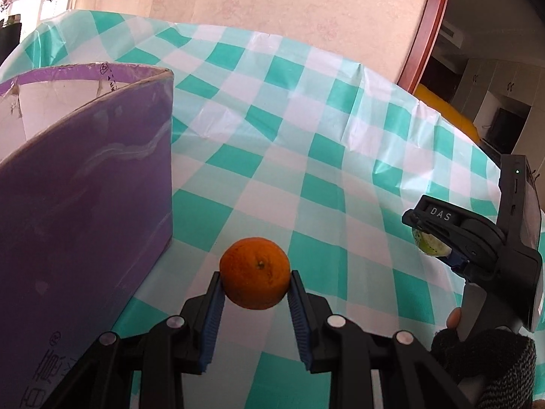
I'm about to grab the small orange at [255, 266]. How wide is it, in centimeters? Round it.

Best guess: 3 cm.

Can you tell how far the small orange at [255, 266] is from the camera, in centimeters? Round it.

The small orange at [255, 266] sits about 10 cm away.

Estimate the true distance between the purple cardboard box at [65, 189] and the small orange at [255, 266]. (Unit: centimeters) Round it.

8 cm

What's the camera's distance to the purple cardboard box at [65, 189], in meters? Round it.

Estimated at 0.05 m.

